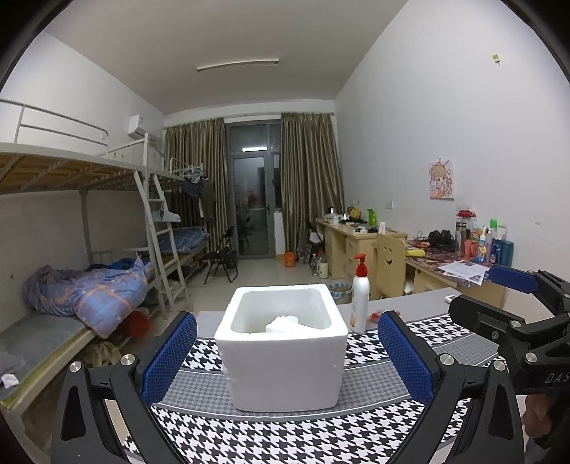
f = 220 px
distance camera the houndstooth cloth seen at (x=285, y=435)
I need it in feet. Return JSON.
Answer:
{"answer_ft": 0.8}
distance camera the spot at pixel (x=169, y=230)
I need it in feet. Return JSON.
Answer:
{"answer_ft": 6.3}
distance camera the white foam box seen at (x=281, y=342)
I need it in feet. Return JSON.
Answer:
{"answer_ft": 0.8}
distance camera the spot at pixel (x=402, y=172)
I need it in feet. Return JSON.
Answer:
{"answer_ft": 6.2}
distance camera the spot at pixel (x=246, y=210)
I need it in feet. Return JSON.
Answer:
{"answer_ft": 13.1}
